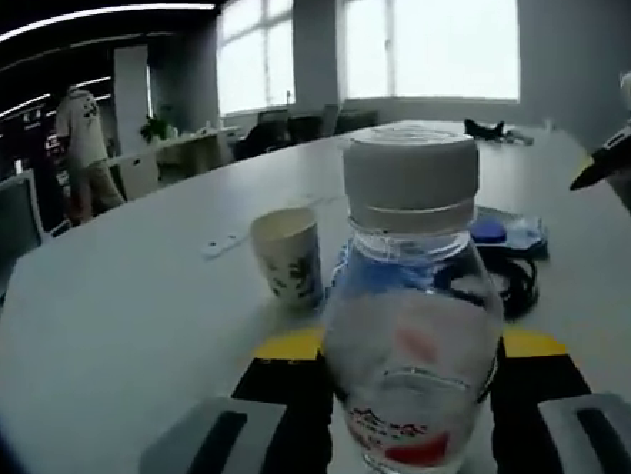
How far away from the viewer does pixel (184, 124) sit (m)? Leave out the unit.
4.99

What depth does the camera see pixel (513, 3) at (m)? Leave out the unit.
1.43

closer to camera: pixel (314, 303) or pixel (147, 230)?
pixel (314, 303)

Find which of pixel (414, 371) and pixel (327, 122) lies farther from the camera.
pixel (327, 122)

